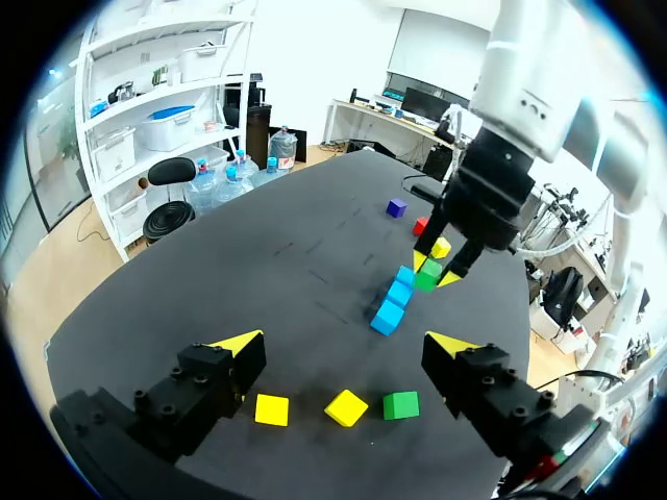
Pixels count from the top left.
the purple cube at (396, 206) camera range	46.7 centimetres
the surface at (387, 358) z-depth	25.3 centimetres
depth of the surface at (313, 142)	266.0 centimetres
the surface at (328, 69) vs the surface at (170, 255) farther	The surface at (328, 69)
